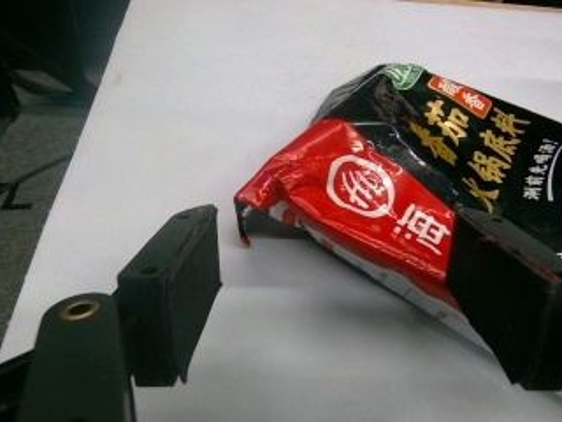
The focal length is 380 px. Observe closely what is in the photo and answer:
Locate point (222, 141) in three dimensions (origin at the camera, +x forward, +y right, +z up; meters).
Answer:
(0.190, -0.029, 0.034)

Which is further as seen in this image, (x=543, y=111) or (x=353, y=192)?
(x=543, y=111)

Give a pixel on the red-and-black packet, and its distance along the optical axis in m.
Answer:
(417, 189), 0.140 m

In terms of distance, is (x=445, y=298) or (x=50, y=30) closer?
(x=445, y=298)

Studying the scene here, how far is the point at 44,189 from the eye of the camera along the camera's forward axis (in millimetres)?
980

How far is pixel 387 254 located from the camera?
0.119 meters

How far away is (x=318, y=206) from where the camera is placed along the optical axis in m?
0.124

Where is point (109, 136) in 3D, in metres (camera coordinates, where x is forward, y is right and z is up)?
(0.185, -0.081, 0.036)

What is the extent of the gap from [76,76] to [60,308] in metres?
1.316

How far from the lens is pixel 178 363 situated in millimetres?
71

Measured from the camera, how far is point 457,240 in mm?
91

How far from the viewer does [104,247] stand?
141mm

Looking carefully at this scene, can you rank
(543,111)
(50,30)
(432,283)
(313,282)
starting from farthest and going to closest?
1. (50,30)
2. (543,111)
3. (313,282)
4. (432,283)

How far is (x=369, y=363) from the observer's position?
11.9cm

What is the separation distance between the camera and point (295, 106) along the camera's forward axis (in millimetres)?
218

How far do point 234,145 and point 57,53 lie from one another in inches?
48.28

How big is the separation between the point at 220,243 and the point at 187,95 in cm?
10.6

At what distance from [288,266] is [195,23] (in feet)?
0.725
